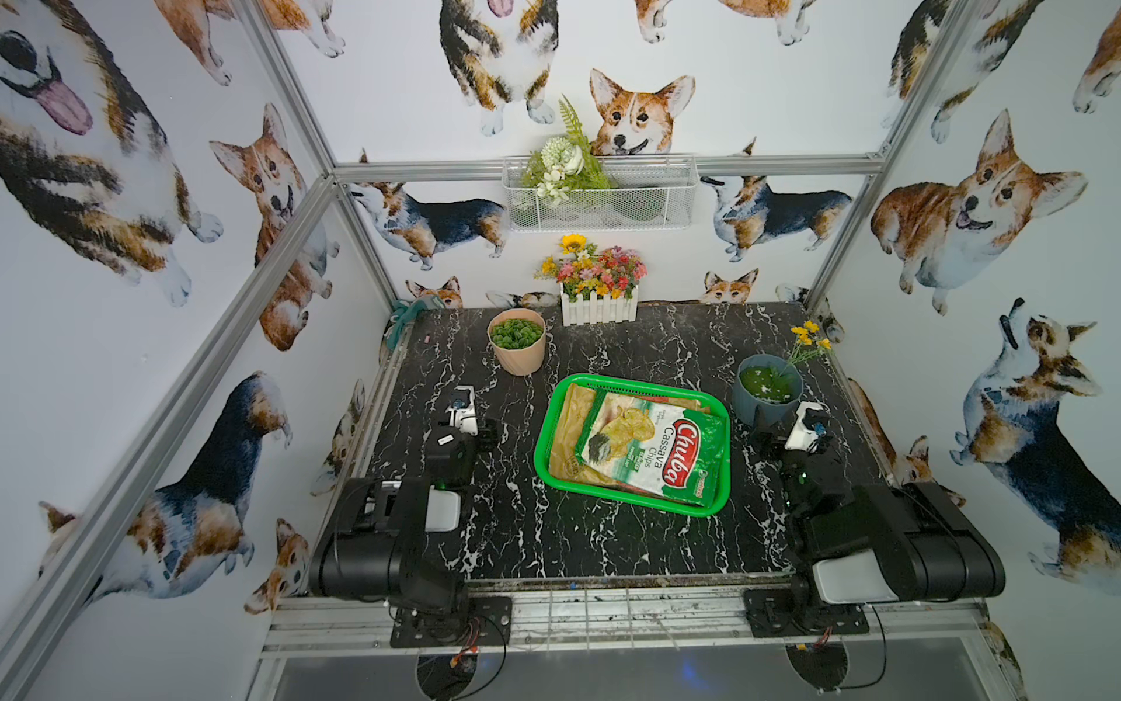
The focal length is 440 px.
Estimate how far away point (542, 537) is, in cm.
84.8
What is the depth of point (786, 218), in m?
1.078
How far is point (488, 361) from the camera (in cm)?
112.4
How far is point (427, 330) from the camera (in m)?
1.200
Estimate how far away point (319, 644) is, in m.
0.735
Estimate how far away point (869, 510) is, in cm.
51.1
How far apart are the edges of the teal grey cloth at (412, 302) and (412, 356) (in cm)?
16.3
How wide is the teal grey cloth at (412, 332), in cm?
15.5
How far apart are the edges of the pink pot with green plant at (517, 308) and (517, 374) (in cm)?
16.3
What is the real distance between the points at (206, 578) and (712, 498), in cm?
79.4
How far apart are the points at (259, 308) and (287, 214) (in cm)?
22.7
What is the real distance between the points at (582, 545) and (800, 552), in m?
0.381
